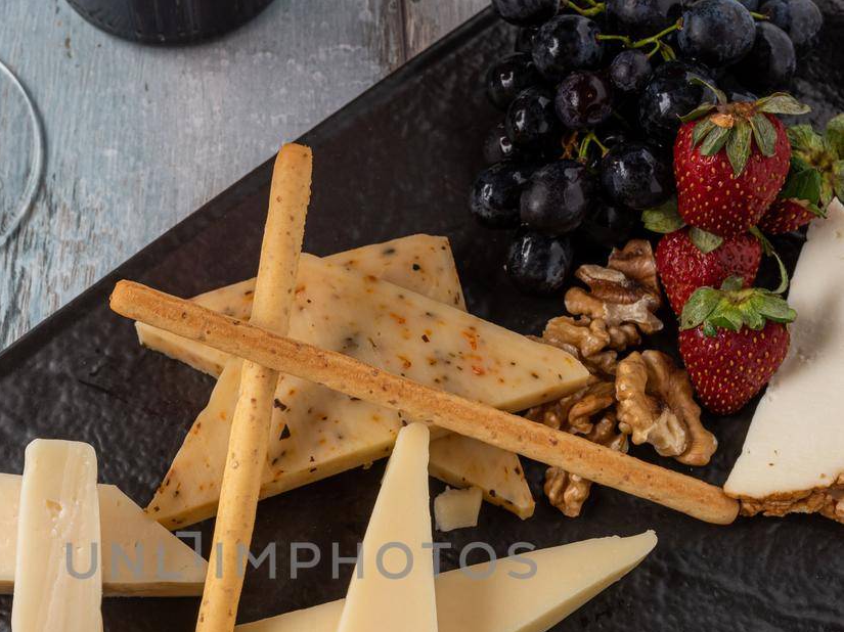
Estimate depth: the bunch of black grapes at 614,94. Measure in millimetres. The bunch of black grapes at 614,94 appears at a camera distance of 497 mm.
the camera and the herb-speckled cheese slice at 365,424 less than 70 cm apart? yes
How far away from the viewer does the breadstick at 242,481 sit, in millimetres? Along the camera's viewing axis, the breadstick at 242,481 is 482 mm out.
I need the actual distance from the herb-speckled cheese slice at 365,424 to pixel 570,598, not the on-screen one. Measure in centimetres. The distance from the herb-speckled cheese slice at 365,424 to pixel 570,598 is 6.6 cm.
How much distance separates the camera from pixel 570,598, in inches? In camera coordinates, pixel 570,598 has a depth of 19.3 in.
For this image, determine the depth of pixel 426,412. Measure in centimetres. The camera sees pixel 426,412 at a depth of 48.6 cm.
